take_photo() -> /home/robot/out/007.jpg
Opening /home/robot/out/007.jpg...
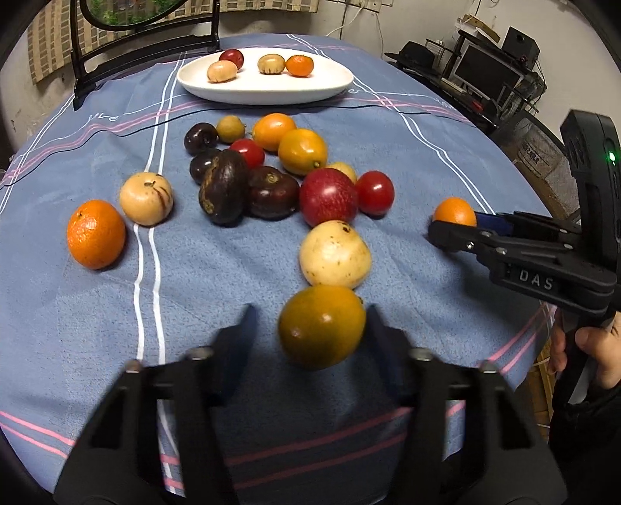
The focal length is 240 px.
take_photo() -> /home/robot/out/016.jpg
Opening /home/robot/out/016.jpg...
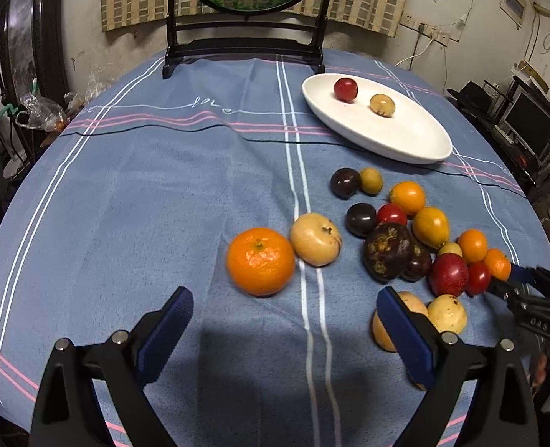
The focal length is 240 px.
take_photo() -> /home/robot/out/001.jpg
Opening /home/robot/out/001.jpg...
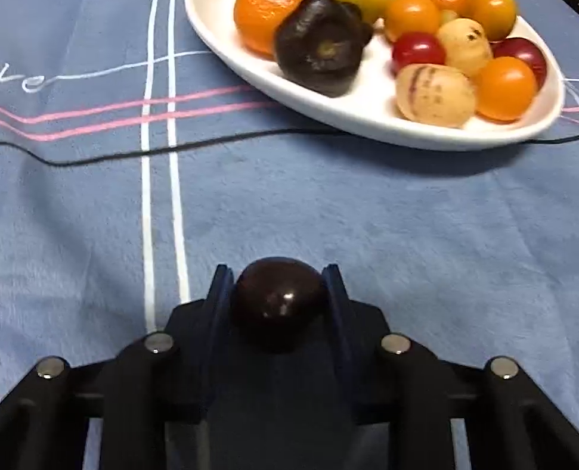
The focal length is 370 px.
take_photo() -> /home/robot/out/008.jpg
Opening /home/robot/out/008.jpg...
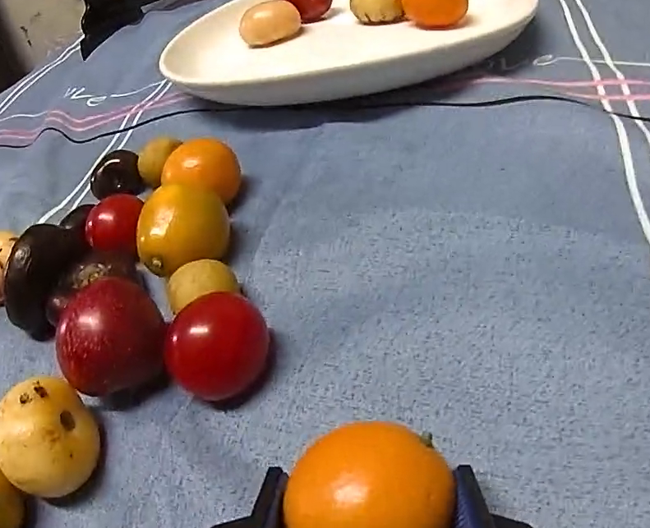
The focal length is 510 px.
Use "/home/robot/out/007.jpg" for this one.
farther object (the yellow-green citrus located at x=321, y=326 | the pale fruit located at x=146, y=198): pale fruit
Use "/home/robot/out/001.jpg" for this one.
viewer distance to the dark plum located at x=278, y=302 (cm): 10.7
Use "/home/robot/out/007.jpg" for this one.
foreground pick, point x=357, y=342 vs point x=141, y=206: point x=357, y=342
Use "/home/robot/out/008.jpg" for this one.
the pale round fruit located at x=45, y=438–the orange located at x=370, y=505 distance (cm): 10.3
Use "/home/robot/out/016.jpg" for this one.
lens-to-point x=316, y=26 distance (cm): 40.0
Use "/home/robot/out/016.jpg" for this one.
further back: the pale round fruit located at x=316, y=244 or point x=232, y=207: point x=232, y=207
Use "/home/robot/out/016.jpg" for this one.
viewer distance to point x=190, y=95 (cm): 32.4
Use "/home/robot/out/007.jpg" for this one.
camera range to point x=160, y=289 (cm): 11.6
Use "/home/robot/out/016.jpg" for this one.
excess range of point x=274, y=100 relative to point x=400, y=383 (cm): 20.6
